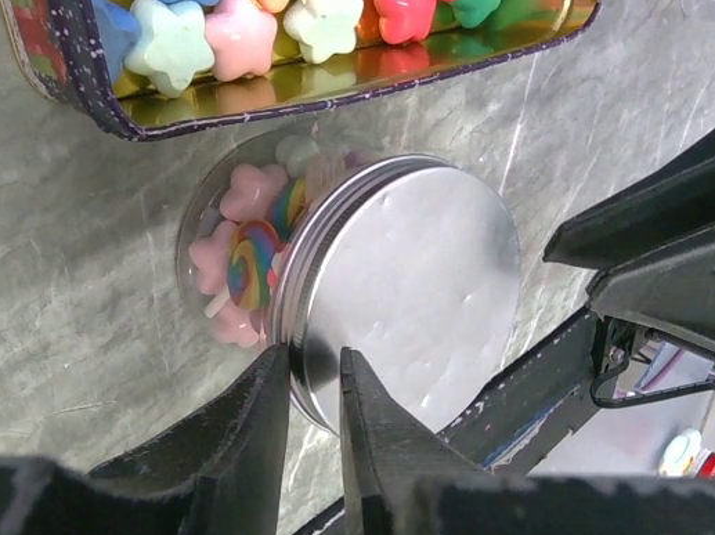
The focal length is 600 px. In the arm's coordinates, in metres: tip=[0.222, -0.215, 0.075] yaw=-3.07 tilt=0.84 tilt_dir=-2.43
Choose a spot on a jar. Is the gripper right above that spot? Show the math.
Jar: pixel (350, 243)
Going straight down, the gripper lands at: (257, 324)
Offset right in the picture ≈ 0.009 m
Offset up in the picture ≈ 0.029 m
Picture right, in the arm's axes = (cos(yaw), sin(yaw)) = (cos(-3.07), sin(-3.07)) = (-0.997, -0.072)
Picture up, in the arm's axes = (-sin(yaw), cos(yaw)) = (0.072, -0.997)
Move = offset right × picture right + offset up × picture up = 0.009 × (-0.997, -0.072) + 0.029 × (0.072, -0.997) = (-0.007, -0.030) m
Goal = tip + move = (0.222, -0.215) + (-0.007, -0.030) = (0.215, -0.245) m
Distance to move = √((-0.007)² + (-0.030)²) = 0.031 m
Lined up (within 0.02 m)? 0.031 ≥ 0.02, so no
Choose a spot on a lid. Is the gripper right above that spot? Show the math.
Lid: pixel (398, 285)
Going straight down, the gripper lands at: (257, 324)
Offset right in the picture ≈ 0.025 m
Offset up in the picture ≈ 0.014 m
Picture right, in the arm's axes = (cos(yaw), sin(yaw)) = (cos(-3.07), sin(-3.07)) = (-0.997, -0.072)
Picture up, in the arm's axes = (-sin(yaw), cos(yaw)) = (0.072, -0.997)
Move = offset right × picture right + offset up × picture up = 0.025 × (-0.997, -0.072) + 0.014 × (0.072, -0.997) = (-0.024, -0.016) m
Goal = tip + move = (0.222, -0.215) + (-0.024, -0.016) = (0.198, -0.231) m
Distance to move = √((-0.024)² + (-0.016)²) = 0.029 m
Lined up (within 0.02 m)? 0.029 ≥ 0.02, so no
